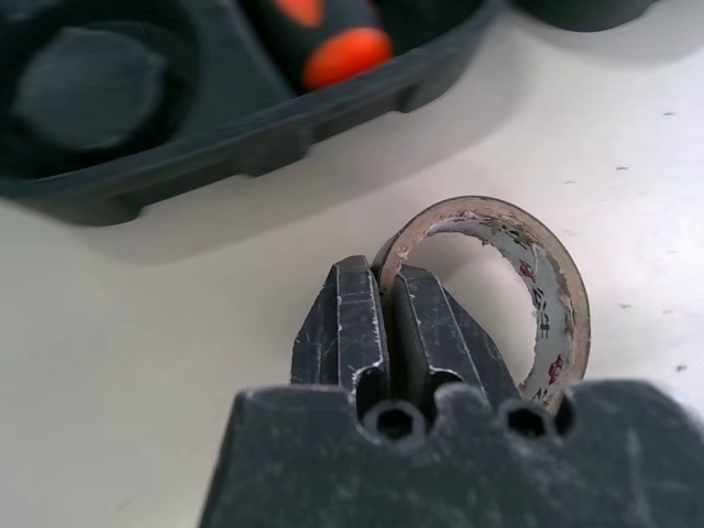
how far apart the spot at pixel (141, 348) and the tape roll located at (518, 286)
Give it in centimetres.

roughly 9.9 centimetres

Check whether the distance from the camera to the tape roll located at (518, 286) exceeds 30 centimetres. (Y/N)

N.

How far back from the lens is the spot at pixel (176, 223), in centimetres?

Around 12.0 centimetres.

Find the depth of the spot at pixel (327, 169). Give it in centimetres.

The depth is 12.3 centimetres.

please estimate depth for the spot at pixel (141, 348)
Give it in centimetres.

Roughly 11.2 centimetres.

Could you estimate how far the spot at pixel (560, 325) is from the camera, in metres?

Approximately 0.098 metres.

